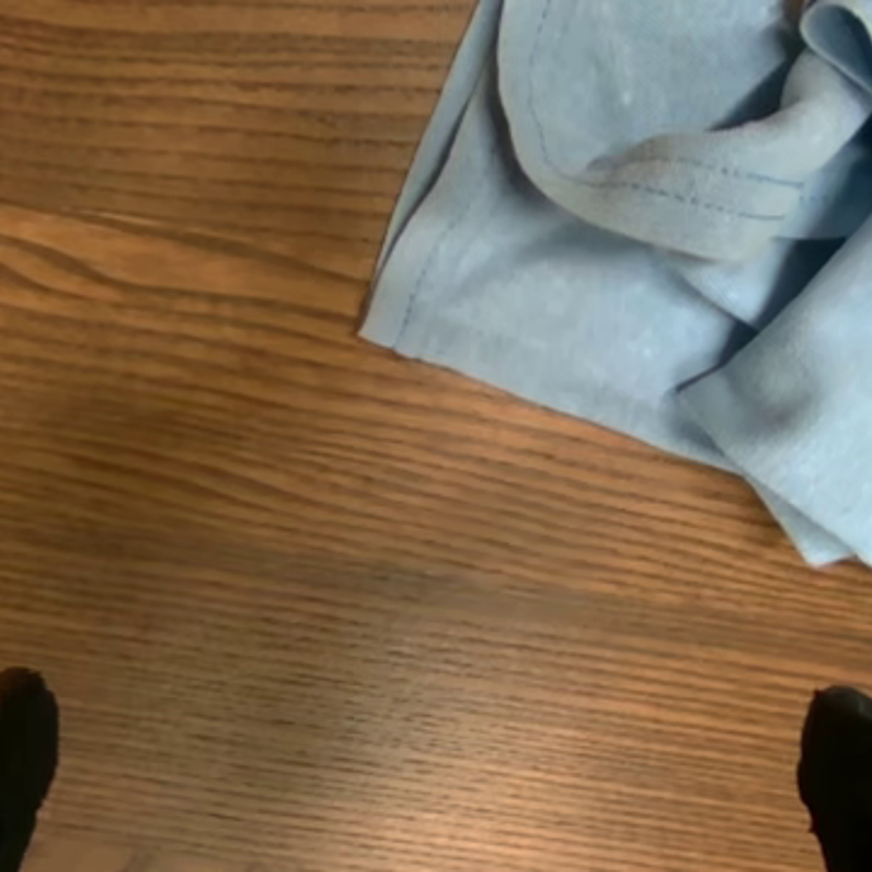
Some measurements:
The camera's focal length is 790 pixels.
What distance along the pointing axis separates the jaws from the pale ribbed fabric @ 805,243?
Roughly 105 mm
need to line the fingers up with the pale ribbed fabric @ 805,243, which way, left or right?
Right
